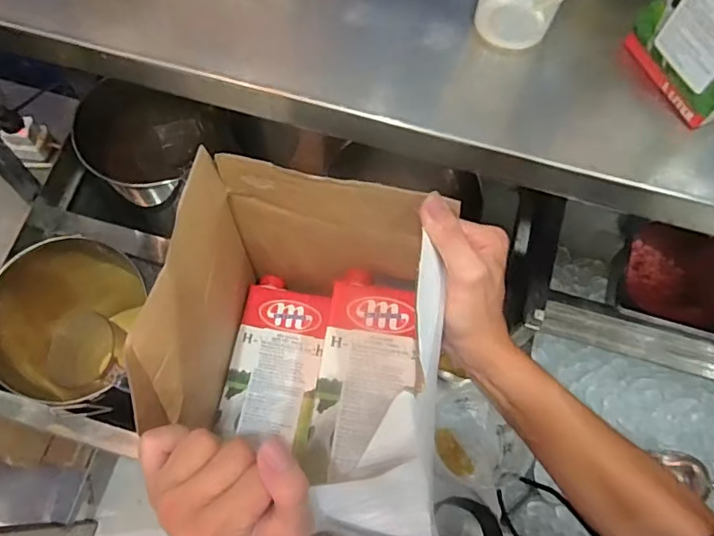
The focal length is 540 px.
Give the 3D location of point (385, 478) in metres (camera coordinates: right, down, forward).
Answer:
(0.017, 0.130, 0.320)

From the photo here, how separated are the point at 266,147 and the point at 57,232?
34.1 centimetres

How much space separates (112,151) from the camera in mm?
819

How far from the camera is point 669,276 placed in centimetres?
91.4

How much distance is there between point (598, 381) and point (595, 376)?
1.1 centimetres

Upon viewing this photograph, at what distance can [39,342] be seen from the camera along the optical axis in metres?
0.769

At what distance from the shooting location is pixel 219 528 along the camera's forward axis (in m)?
0.253

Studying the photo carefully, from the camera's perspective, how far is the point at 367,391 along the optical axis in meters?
0.435

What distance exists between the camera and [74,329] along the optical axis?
2.327 ft

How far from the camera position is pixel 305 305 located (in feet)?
1.726

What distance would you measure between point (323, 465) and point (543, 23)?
0.383 metres

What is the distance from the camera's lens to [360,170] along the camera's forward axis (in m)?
0.763

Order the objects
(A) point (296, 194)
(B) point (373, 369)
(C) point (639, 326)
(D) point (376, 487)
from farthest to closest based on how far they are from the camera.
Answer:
(C) point (639, 326) → (B) point (373, 369) → (A) point (296, 194) → (D) point (376, 487)

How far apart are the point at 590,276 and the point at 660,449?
0.332m

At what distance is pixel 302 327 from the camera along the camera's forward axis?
0.517m

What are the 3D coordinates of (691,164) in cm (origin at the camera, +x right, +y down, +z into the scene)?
(32.2, -9.5, 57.3)

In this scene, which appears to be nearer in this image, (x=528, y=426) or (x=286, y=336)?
(x=528, y=426)

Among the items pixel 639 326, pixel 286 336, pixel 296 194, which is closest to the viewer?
pixel 296 194

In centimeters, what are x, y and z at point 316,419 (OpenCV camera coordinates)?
(-3.3, 12.3, 42.2)

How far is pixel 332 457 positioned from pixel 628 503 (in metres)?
0.216

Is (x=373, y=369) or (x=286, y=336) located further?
(x=286, y=336)

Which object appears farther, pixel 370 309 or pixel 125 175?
pixel 125 175

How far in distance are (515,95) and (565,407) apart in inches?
9.90
